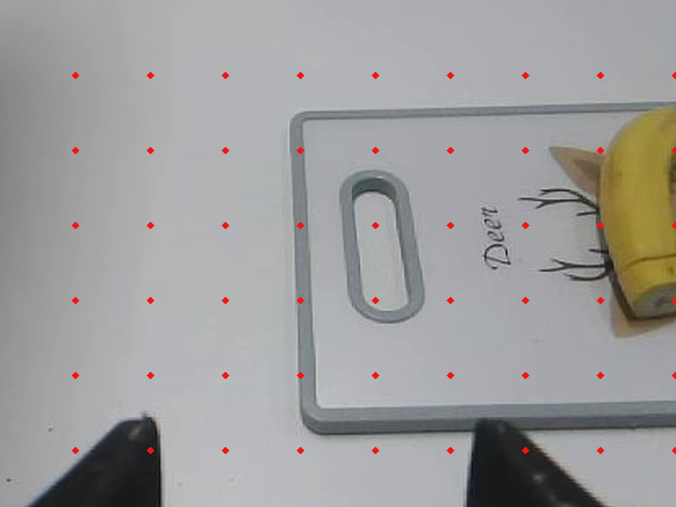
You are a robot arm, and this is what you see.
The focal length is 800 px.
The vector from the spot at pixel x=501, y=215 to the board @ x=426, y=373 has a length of 121 millimeters.
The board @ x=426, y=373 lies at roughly 402 millimeters from the camera.
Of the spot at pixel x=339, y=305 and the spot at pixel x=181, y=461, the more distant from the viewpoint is the spot at pixel x=339, y=305.
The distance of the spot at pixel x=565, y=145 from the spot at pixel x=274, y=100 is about 192 millimeters.
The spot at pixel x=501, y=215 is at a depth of 474 millimeters.
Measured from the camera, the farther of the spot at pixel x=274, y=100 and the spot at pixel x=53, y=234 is the spot at pixel x=274, y=100.
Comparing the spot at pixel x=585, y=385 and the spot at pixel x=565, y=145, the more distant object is the spot at pixel x=565, y=145.
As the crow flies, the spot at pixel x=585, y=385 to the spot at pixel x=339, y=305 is 129 millimeters.
